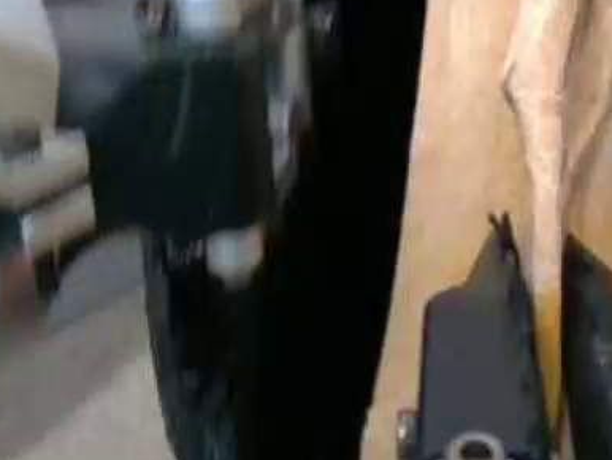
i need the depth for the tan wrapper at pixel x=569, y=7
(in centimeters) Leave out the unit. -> 12.8
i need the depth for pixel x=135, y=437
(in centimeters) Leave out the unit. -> 63.8
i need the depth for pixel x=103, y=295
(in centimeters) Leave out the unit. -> 72.5
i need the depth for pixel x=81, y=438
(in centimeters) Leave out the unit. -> 65.1
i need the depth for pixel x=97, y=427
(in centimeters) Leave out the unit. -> 65.3
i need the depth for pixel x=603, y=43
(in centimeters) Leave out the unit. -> 13.5
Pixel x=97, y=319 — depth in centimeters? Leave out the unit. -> 72.4
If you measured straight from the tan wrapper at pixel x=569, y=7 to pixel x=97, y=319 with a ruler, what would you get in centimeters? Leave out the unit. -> 64.2
